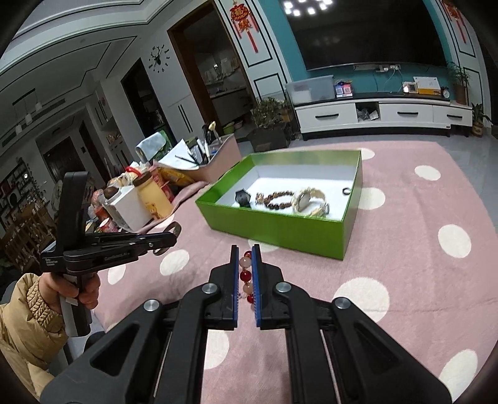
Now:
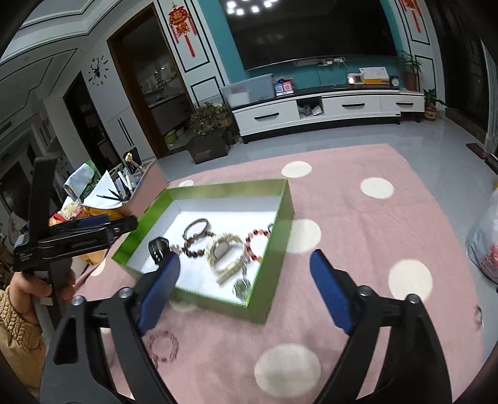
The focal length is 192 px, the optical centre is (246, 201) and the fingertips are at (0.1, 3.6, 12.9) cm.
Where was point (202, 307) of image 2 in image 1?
[283, 247]
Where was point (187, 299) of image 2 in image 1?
[268, 241]
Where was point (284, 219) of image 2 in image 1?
[356, 184]
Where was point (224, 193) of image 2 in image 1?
[305, 161]
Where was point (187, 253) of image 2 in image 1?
[269, 206]
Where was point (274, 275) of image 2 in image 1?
[351, 222]
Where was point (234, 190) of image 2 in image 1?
[311, 159]
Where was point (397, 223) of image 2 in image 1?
[443, 198]
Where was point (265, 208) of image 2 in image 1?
[338, 176]
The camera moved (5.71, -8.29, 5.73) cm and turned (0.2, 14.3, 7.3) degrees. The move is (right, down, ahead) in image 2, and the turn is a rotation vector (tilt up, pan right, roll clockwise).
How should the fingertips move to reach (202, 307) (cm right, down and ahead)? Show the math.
In image 1: (283, 247)
Lens distortion: too large to triangulate
Estimated depth ~ 23.0 cm
Right of the camera ~ -6.0 cm
Down from the camera ~ 14.6 cm
Offset = (right, down, depth) - fingertips = (-6.0, 14.6, 23.0) - (0.1, 3.6, 12.9) = (-6.1, 11.0, 10.1) cm
Between the fingers? no
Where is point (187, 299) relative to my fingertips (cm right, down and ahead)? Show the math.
In image 1: (268, 241)
Lens distortion: too large to triangulate
Estimated depth ~ 22.3 cm
Right of the camera ~ -7.9 cm
Down from the camera ~ 13.1 cm
Offset = (right, down, depth) - fingertips = (-7.9, 13.1, 22.3) - (0.1, 3.6, 12.9) = (-8.0, 9.5, 9.4) cm
Between the fingers? no
